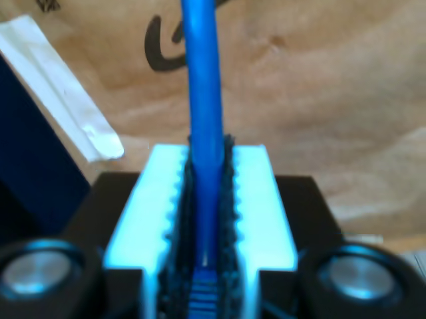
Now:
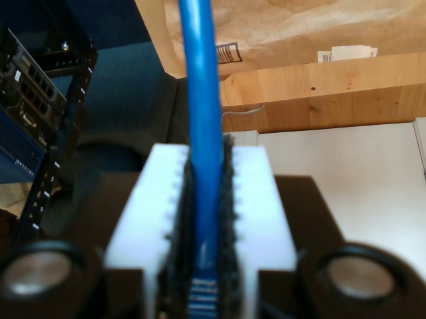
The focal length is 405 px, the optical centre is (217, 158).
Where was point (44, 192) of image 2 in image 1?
out of view
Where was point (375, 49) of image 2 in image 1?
[378, 239]
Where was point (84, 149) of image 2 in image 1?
out of view
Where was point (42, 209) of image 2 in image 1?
out of view
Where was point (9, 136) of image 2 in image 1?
out of view
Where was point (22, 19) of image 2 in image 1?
out of view
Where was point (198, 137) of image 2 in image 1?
moved
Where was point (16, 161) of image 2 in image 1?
out of view
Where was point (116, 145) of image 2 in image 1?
out of view
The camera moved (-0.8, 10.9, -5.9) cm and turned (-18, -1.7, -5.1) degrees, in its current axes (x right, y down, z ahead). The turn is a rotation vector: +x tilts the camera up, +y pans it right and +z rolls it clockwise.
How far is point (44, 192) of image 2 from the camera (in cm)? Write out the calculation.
Same point in image 1: out of view, so can't triangulate
Depth by eye: about 52.8 cm
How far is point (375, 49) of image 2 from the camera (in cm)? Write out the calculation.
Same point in image 1: (378, 239)
Lens distortion: small
With the camera's turn undone = (378, 239) rotated by (18, 1.7, 5.1) degrees = (387, 125)
Parallax in y = 125 - 49 = 76 px
Pixels from centre = 125 - 158 = -33 px
Depth = (focal length * move down - pixels from centre * move ahead) / parallax = (405 * 10.9 - (-33) * (-5.9)) / 76 = (4414.5 - 194.7) / 76 = 4219.8 / 76 = 55.5 cm
